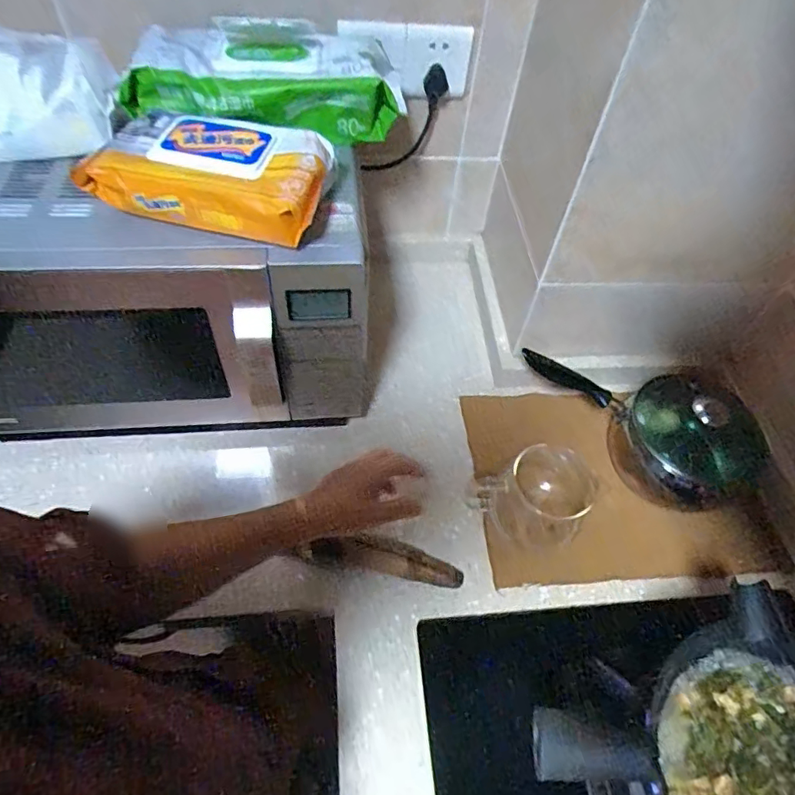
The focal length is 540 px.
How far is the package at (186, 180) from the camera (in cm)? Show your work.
Edges: (79, 162), (318, 206)
Real size ≈ 23.1 cm
Apparent size = √((318 − 79)² + (206 − 162)²) = 243 px
Depth = focal length × real size ÷ apparent size = 540 × 23.1 ÷ 243 = 51.3 cm
